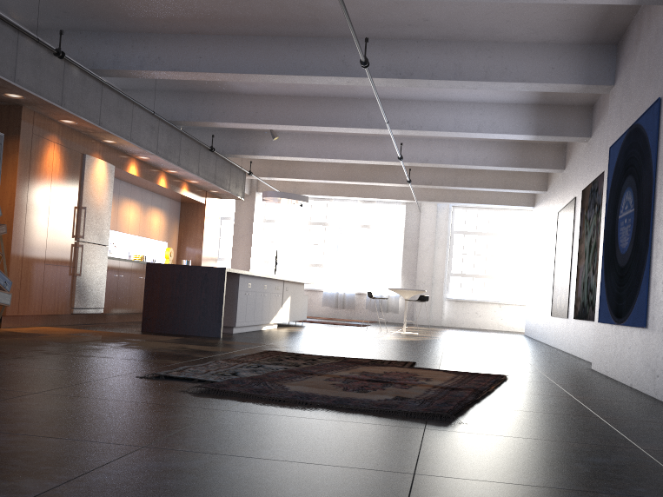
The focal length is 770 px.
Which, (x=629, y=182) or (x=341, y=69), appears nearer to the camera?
(x=629, y=182)

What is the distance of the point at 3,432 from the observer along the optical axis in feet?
10.6

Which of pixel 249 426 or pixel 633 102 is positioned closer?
pixel 249 426

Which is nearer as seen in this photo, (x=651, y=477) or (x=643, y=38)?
(x=651, y=477)

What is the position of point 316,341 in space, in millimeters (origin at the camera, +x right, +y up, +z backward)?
(-216, -1363, -11283)

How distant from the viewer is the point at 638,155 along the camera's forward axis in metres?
7.73

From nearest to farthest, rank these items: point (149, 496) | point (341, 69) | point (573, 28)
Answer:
point (149, 496), point (573, 28), point (341, 69)

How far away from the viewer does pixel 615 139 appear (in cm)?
902

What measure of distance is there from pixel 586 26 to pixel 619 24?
37 centimetres

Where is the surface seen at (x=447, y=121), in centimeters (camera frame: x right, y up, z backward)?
(189, 206, -1255)

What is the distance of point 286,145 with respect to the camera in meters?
16.0

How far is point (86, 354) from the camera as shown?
689cm

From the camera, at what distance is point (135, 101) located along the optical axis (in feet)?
37.1

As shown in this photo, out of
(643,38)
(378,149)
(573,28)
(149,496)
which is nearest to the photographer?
(149,496)

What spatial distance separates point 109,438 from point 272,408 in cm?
129

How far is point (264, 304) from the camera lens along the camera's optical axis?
13290 mm

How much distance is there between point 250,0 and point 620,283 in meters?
5.18

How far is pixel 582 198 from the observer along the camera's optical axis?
1254 cm

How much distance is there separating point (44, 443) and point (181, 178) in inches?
476

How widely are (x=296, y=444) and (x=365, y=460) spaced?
14.9 inches

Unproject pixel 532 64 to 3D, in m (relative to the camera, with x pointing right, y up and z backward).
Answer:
(2.48, 2.26, -9.54)

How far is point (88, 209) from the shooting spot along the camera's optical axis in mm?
11188

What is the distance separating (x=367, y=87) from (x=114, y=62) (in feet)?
12.6
